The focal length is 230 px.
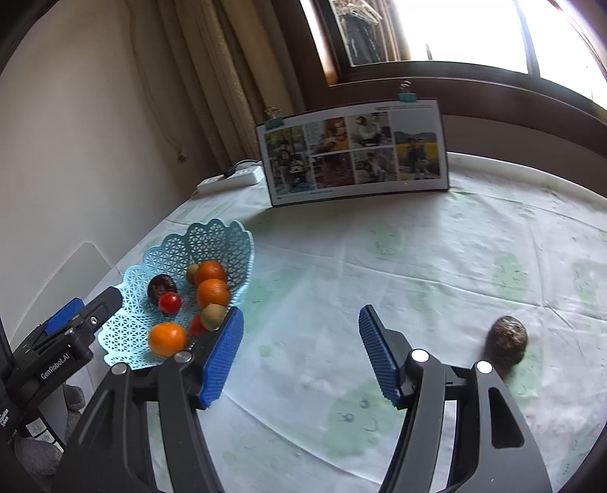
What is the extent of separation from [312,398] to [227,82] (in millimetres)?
845

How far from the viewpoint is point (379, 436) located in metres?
0.112

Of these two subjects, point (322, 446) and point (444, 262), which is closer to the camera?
point (322, 446)

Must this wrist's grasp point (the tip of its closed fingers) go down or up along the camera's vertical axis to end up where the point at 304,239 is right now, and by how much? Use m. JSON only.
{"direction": "up", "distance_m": 0.050}

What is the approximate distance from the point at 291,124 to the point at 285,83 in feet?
1.680

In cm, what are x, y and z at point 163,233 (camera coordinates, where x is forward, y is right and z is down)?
(46.0, -30.8, -3.8)

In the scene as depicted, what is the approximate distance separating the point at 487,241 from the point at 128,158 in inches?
38.22

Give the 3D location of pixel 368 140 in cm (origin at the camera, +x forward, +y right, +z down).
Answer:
(30.6, 10.0, -16.1)

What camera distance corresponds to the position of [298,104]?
2.379ft

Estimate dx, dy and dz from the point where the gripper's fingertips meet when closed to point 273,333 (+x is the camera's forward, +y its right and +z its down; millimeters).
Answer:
(72, -26, 39)

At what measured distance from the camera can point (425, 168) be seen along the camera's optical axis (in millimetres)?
297

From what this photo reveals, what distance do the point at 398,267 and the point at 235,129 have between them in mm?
788

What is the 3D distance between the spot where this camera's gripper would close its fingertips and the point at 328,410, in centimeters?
7.9

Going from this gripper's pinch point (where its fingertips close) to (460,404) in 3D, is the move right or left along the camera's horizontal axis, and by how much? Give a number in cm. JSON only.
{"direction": "right", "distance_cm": 5.8}

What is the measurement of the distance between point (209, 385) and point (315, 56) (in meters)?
0.855

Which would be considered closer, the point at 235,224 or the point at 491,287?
the point at 491,287

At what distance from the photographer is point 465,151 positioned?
1.668 ft

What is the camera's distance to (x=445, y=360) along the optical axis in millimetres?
136

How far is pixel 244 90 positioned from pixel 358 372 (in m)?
0.822

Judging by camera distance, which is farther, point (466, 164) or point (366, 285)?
point (466, 164)

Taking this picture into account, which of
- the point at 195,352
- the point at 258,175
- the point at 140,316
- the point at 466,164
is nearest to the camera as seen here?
the point at 195,352

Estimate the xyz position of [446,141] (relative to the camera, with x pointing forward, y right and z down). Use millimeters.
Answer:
(530, 425, -318)

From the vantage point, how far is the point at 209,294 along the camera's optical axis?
21.0cm

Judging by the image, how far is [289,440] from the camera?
124 mm

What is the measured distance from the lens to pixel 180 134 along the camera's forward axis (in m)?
0.744

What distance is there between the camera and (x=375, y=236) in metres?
0.267

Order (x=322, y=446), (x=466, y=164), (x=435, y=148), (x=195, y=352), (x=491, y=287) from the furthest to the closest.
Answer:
(x=466, y=164) → (x=435, y=148) → (x=491, y=287) → (x=322, y=446) → (x=195, y=352)
